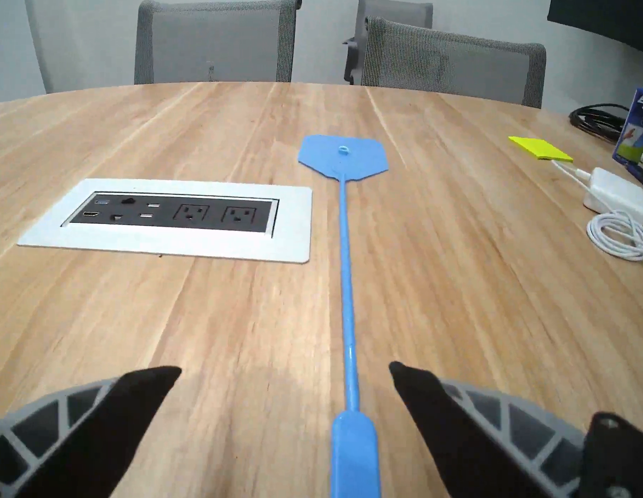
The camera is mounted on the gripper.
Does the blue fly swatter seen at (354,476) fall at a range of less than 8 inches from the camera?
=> Yes.
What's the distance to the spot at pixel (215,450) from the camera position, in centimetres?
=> 14.2 centimetres.
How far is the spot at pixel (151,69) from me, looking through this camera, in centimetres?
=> 90.8 centimetres.
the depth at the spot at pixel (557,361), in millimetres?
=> 202 millimetres.
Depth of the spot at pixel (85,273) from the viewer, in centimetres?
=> 22.7 centimetres.
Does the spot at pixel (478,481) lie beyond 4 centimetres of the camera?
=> Yes.
